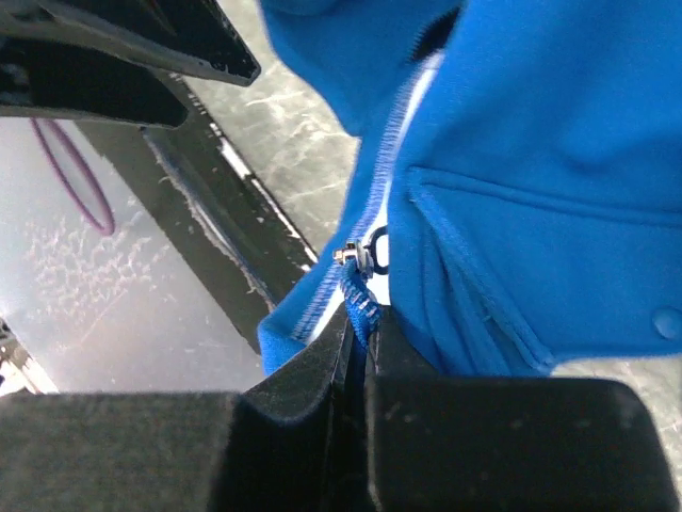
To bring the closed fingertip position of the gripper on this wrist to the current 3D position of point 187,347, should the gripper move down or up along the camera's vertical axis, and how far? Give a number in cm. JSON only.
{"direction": "down", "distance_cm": 7.0}

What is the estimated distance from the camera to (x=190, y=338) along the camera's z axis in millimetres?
455

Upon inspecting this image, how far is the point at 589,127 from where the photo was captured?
6.50 inches

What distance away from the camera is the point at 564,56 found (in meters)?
0.151

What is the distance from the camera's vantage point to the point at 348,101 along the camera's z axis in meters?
0.278

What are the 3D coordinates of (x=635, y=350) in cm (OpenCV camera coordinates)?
(13.2, 4.2, 19.4)

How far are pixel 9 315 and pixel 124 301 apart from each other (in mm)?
271

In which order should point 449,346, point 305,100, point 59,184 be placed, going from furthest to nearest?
point 59,184, point 305,100, point 449,346

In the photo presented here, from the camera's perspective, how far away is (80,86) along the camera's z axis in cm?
20.2

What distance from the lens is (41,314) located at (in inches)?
23.80

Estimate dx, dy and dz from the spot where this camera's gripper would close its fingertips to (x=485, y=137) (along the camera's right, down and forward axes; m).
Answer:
(0.042, -0.060, 0.010)

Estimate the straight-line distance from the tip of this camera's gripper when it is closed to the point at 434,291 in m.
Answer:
0.024

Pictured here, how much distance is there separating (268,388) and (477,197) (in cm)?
11.0

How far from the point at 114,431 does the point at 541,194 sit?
17.4 cm

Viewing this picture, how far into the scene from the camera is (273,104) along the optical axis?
0.321 meters

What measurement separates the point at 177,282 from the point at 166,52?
0.998ft

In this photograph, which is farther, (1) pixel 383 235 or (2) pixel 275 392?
(1) pixel 383 235

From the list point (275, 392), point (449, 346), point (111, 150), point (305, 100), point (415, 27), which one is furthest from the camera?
point (111, 150)

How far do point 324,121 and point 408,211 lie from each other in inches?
7.01

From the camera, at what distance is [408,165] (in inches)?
5.90

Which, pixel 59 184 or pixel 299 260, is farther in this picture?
pixel 59 184

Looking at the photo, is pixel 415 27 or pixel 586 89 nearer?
pixel 586 89

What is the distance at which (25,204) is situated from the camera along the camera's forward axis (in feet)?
1.754

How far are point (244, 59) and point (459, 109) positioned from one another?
89mm

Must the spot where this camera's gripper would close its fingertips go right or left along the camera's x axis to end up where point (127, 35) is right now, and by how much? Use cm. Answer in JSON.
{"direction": "left", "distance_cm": 7.6}

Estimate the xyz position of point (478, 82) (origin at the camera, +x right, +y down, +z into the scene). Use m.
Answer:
(0.045, -0.057, 0.147)

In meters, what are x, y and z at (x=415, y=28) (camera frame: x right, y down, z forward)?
(0.039, -0.118, 0.236)
